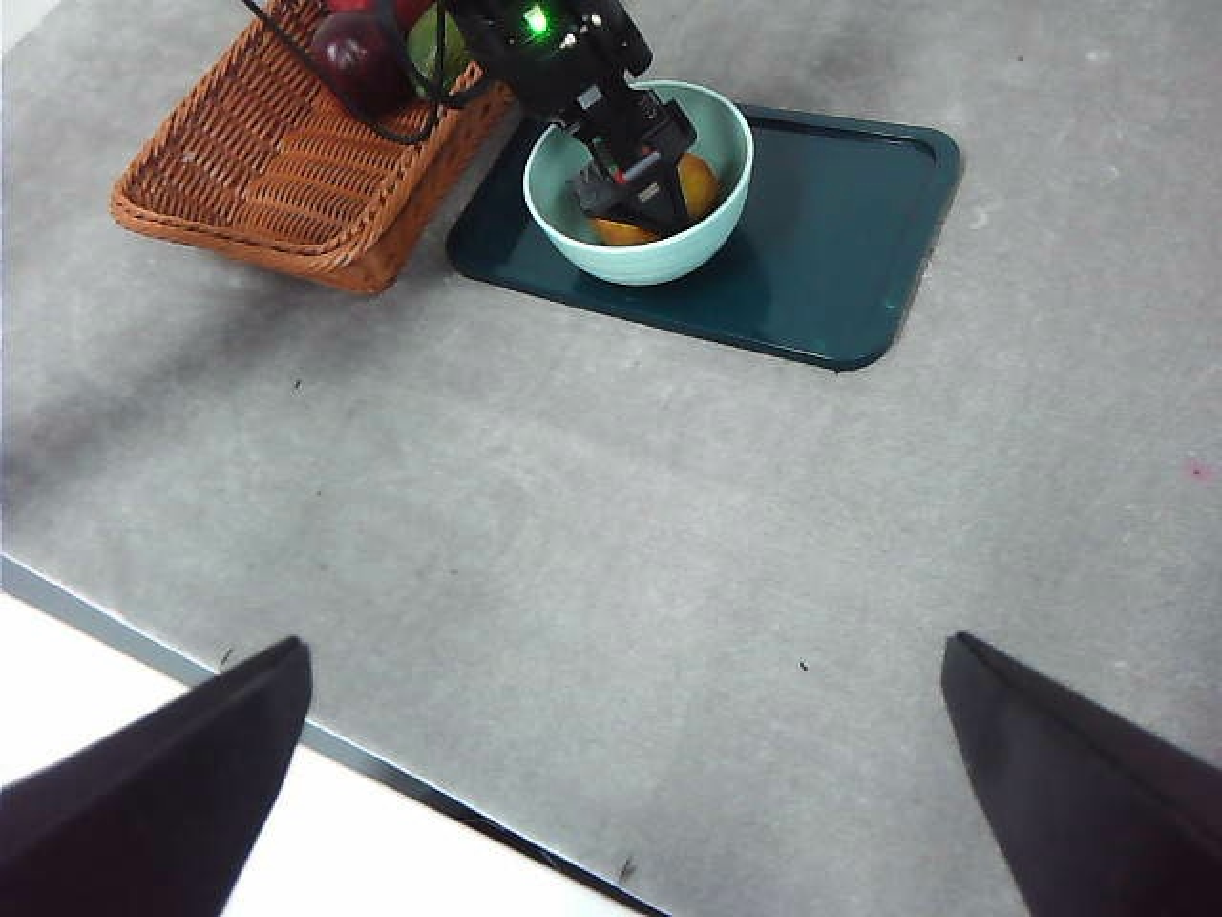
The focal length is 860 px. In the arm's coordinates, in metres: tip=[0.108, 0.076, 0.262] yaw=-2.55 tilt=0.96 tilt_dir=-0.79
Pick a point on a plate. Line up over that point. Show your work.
Plate: pixel (841, 213)
Going straight down, the gripper lands at: (787, 874)
Error right in the image: about 0.060 m
Error up in the image: about 0.322 m
Image right, in the arm's axes = (cos(yaw), sin(yaw)) = (cos(-2.55), sin(-2.55)) = (-0.830, -0.558)
Image up, in the arm's axes = (-sin(yaw), cos(yaw)) = (0.558, -0.830)
Move = error right * image right + error up * image up = 0.060 * (-0.830, -0.558) + 0.322 * (0.558, -0.830) = (0.130, -0.301) m
New position = tip + move = (0.108, 0.076) + (0.130, -0.301) = (0.238, -0.225) m
Distance to move = sqrt(0.130^2 + (-0.301)^2) = 0.328 m
Lined up before the move (within 0.02 m)? 0.328 >= 0.02, so no
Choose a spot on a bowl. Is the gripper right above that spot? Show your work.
Bowl: pixel (571, 239)
Going straight down, the gripper lands at: (787, 874)
Error right in the image: about -0.080 m
Error up in the image: about 0.297 m
Image right, in the arm's axes = (cos(yaw), sin(yaw)) = (cos(-2.55), sin(-2.55)) = (-0.830, -0.558)
Image up, in the arm's axes = (-sin(yaw), cos(yaw)) = (0.558, -0.830)
Move = error right * image right + error up * image up = -0.080 * (-0.830, -0.558) + 0.297 * (0.558, -0.830) = (0.232, -0.202) m
New position = tip + move = (0.108, 0.076) + (0.232, -0.202) = (0.340, -0.126) m
Distance to move = sqrt(0.232^2 + (-0.202)^2) = 0.308 m
Lined up (within 0.02 m)? 0.308 >= 0.02, so no
